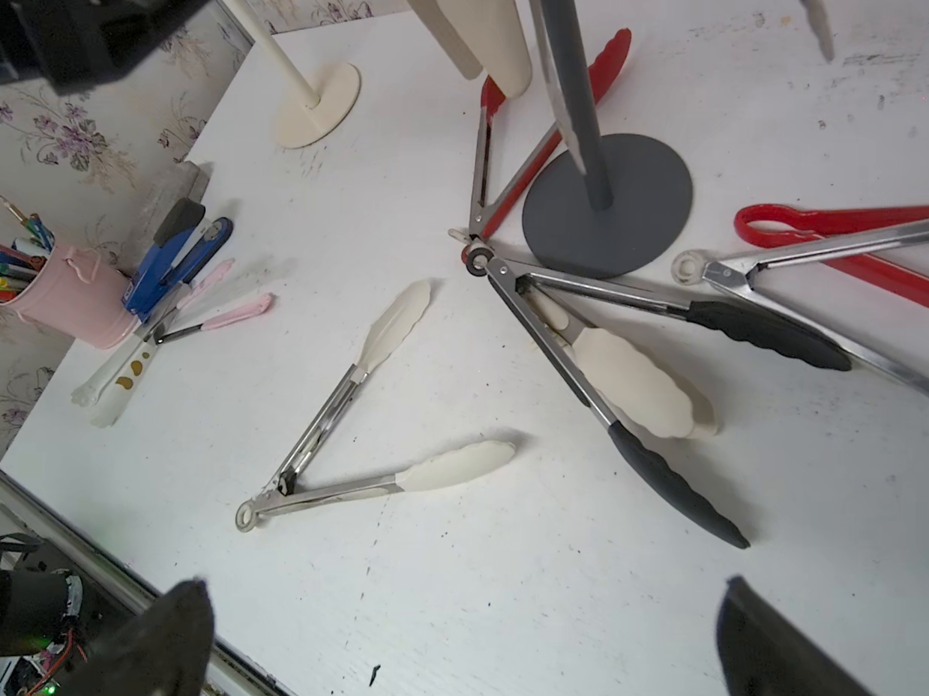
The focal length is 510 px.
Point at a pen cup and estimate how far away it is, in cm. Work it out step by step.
Position in the image: (72, 295)
Endpoints: (62, 331), (93, 250)
Apparent span = sqrt((93 - 62)^2 + (331 - 250)^2) = 87 px
Real span: about 9.6 cm
Depth = focal length * real span / apparent span = 510 * 9.6 / 87 = 56.3 cm
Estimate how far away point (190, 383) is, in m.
0.55
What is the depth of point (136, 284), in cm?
60.2
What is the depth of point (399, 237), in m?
0.52
